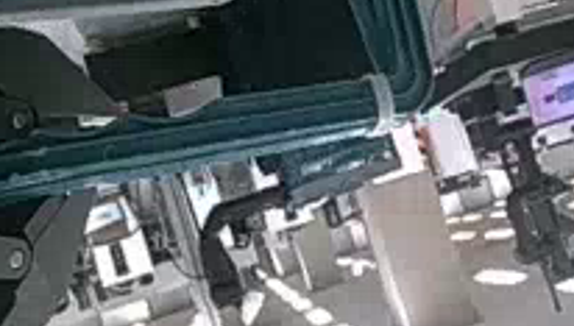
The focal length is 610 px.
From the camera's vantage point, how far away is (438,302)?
623.5cm

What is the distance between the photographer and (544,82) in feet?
6.62

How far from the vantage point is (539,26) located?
1834 mm

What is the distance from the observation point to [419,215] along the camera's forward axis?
625.0 centimetres

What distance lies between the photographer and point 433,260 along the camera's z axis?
6260 millimetres

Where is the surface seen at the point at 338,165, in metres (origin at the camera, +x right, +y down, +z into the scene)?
(0.214, 0.011, 2.442)

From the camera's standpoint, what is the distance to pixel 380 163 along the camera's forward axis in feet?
8.29

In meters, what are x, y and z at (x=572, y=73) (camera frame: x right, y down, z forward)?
(1.003, -0.315, 2.012)

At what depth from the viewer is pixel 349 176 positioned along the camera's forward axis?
255.9 centimetres

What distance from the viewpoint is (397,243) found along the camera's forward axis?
6205 mm

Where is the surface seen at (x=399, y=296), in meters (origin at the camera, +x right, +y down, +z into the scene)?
(1.178, 1.389, 6.188)

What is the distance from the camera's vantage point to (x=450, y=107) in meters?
2.26
